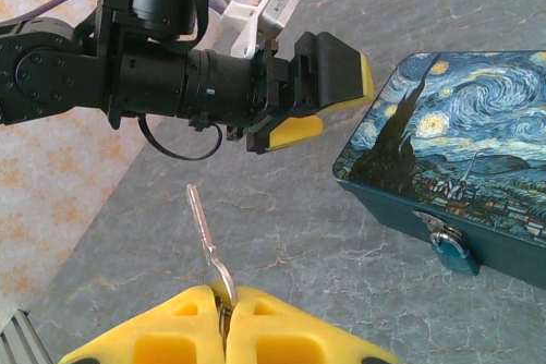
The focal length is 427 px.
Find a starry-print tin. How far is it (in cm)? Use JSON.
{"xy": [482, 138], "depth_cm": 26.2}
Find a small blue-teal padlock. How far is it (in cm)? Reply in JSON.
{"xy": [451, 247], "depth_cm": 27.8}
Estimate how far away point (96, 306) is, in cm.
57.9
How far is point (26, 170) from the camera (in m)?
0.732
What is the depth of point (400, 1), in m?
0.538
